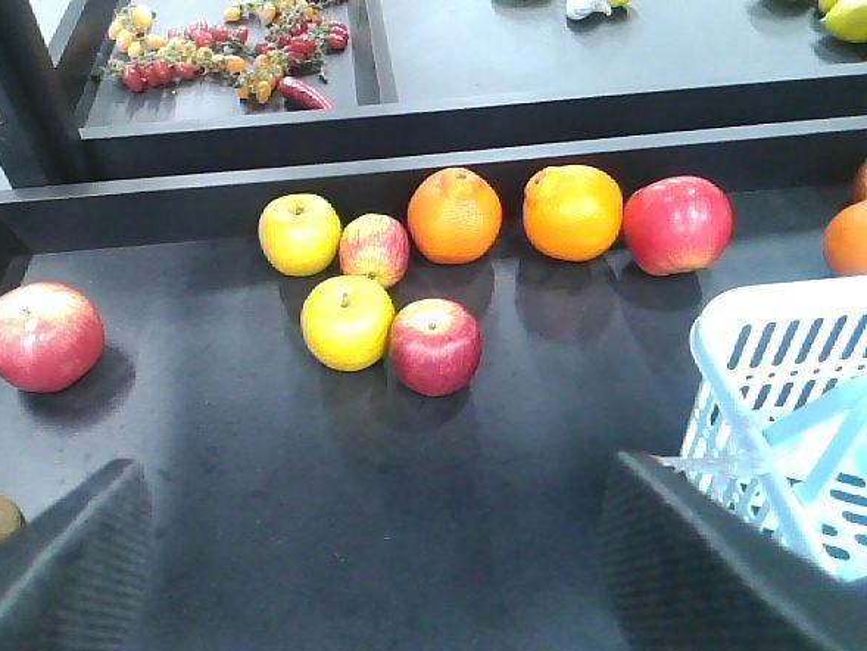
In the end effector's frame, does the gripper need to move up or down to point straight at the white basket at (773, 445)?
down
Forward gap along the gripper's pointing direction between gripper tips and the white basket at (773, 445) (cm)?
22.7 cm
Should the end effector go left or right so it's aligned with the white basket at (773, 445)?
right
